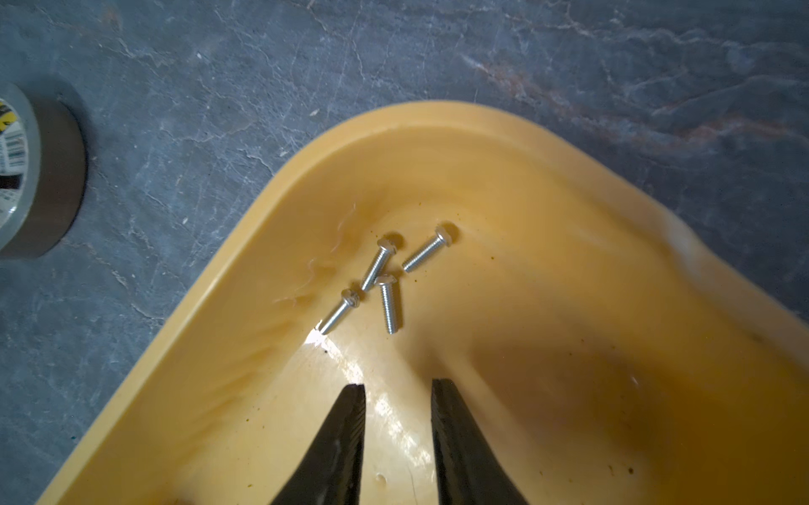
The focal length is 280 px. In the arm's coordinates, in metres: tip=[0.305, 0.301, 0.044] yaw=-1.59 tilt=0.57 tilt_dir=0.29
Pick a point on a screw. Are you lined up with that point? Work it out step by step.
Screw: pixel (442, 239)
Spot straight below the gripper: (412, 373)
Gap right in the picture ≈ 0.013 m
Gap up in the picture ≈ 0.055 m
Picture right, in the arm's axes = (cos(yaw), sin(yaw)) = (cos(-1.59), sin(-1.59)) = (-0.019, -1.000)
Picture up, in the arm's axes = (-sin(yaw), cos(yaw)) = (1.000, -0.019)
Move = gap right × picture right + gap up × picture up = 0.013 × (-0.019, -1.000) + 0.055 × (1.000, -0.019) = (0.055, -0.014) m
New position = tip + move = (0.305, 0.301) + (0.055, -0.014) = (0.360, 0.287) m
Distance to move = √(0.055² + (-0.014)²) = 0.057 m
Lined up (within 0.02 m)? 0.057 ≥ 0.02, so no
